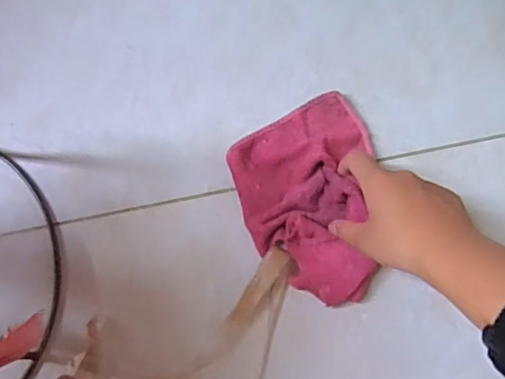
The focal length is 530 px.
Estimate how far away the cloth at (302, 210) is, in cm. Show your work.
Edges: (332, 91), (330, 306)
Physical span: about 18.8 cm
Apparent span = sqrt((332 - 330)^2 + (306 - 91)^2) = 215 px
Depth = focal length * physical span / apparent span = 530 * 18.8 / 215 = 46.3 cm
